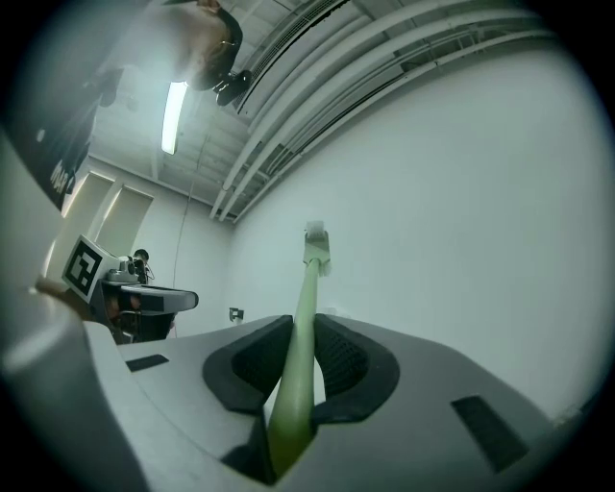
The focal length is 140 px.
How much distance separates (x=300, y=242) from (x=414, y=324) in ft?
2.669

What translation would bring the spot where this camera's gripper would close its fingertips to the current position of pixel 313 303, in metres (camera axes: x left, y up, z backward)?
(-0.013, 0.001, -0.013)

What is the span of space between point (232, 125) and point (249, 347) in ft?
6.596

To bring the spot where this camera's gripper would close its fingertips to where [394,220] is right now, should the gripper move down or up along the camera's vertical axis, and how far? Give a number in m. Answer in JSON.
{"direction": "up", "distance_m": 0.151}

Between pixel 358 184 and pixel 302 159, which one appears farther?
pixel 302 159

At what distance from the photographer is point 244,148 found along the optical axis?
123.3cm

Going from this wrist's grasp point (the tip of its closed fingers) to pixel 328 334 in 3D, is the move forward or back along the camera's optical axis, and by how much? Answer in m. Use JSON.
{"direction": "back", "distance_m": 0.021}

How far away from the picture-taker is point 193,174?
1.841 metres

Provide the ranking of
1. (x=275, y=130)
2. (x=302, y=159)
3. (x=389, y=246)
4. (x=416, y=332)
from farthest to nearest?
(x=302, y=159) > (x=275, y=130) > (x=389, y=246) > (x=416, y=332)

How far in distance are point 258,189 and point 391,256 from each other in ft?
7.401

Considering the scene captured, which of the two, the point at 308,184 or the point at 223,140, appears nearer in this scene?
the point at 308,184

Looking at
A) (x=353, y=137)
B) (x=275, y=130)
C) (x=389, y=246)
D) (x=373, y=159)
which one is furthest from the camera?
(x=275, y=130)

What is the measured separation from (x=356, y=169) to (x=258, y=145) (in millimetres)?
1146

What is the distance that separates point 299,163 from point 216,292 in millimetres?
2294

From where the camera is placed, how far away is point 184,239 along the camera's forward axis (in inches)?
78.33

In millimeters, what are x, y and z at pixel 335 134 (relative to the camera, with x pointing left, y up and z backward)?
(-263, 966, -1097)

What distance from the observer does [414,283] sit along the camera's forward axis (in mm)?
459

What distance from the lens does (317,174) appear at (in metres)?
1.115

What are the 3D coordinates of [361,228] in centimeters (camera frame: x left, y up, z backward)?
(-28.0, 7.3, -69.9)

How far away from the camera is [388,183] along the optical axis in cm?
64.4

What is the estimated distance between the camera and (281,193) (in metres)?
1.513

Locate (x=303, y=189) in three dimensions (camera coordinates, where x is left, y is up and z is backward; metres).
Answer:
(0.027, 0.458, -1.208)

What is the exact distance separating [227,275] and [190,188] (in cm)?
161.5

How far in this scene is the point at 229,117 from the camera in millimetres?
1176

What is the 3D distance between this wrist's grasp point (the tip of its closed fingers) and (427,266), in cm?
56.6

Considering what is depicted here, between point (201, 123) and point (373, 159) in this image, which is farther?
point (201, 123)

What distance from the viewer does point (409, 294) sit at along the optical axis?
0.461 metres
